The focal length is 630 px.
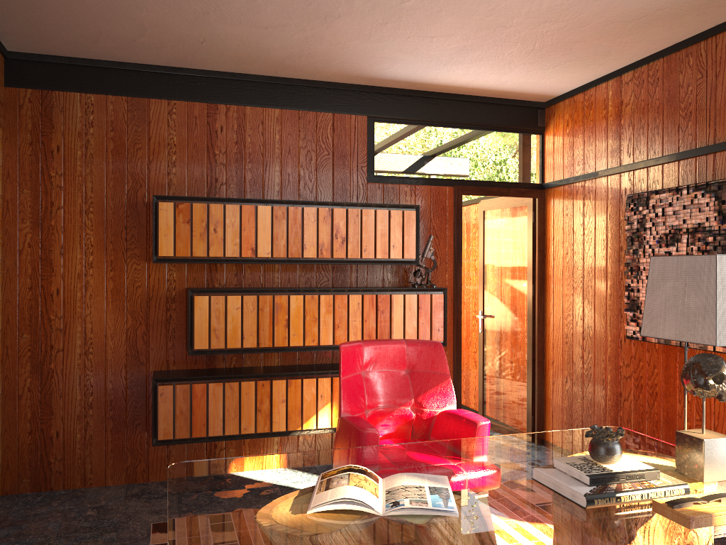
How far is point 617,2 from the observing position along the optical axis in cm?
295

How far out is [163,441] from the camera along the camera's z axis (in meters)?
3.64

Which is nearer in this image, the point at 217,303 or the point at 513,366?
the point at 217,303

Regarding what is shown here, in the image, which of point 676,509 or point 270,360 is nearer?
point 676,509

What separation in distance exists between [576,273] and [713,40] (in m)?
1.67

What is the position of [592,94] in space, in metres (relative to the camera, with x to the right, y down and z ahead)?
(1.53, -1.19, 4.20)

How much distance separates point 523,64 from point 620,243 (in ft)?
4.14

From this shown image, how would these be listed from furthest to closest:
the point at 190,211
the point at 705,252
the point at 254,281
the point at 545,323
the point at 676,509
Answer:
the point at 545,323 → the point at 254,281 → the point at 190,211 → the point at 705,252 → the point at 676,509

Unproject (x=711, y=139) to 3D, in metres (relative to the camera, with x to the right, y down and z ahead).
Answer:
(1.81, -0.69, 3.27)

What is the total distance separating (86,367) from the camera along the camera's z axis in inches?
149

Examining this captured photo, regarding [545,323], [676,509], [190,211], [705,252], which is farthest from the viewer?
[545,323]

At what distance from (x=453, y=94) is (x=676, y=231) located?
183 cm

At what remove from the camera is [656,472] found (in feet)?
6.33

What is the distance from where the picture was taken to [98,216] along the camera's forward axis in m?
3.81

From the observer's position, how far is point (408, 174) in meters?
4.42

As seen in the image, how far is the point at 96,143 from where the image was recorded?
3.80 meters

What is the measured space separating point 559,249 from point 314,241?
1844 mm

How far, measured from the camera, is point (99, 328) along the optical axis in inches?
150

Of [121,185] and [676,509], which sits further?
[121,185]

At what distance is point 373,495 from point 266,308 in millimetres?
2093

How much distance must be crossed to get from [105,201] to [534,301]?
3098 millimetres

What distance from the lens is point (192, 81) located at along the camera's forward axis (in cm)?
396

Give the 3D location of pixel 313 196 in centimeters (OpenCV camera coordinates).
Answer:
(-33, -50, 420)
